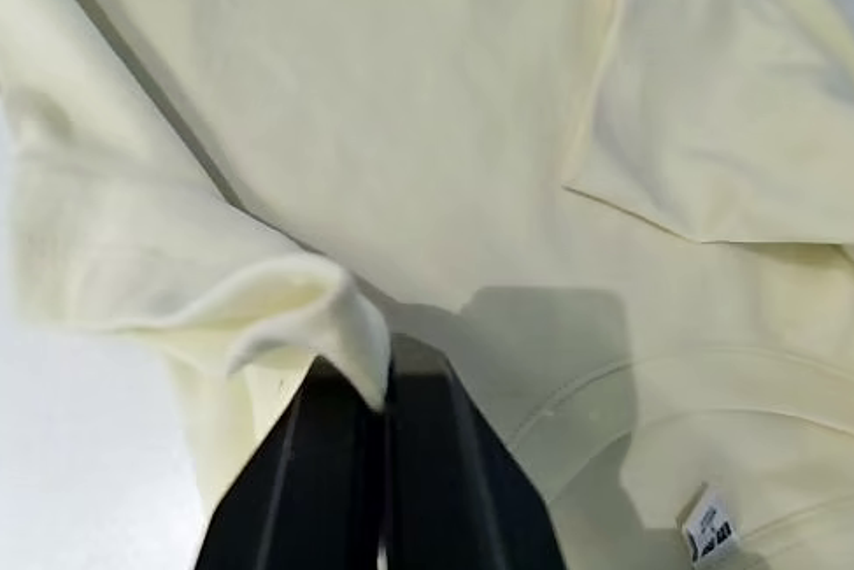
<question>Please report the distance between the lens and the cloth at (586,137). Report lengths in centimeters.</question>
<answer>about 16 cm</answer>
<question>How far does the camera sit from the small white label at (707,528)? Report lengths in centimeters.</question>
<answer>about 14 cm</answer>
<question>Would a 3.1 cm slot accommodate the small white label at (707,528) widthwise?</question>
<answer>yes</answer>
